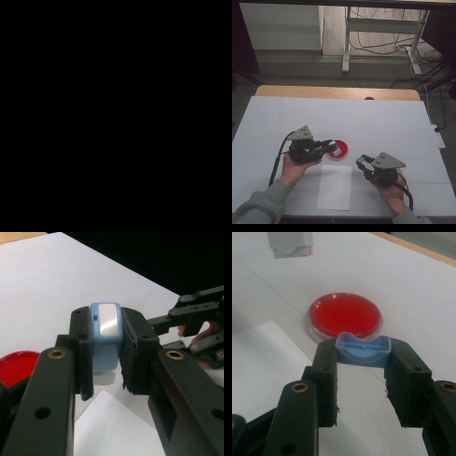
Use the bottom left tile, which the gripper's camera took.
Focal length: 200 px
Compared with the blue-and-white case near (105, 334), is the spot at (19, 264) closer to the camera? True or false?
false
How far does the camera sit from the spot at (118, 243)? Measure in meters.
Roughly 0.685 meters from the viewpoint.
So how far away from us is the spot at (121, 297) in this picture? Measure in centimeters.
39.2 centimeters or so.
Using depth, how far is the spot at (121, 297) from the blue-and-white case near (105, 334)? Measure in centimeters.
Roughly 30.6 centimeters.
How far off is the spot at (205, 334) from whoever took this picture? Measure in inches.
Roughly 10.1 inches.
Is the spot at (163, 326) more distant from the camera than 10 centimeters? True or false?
true
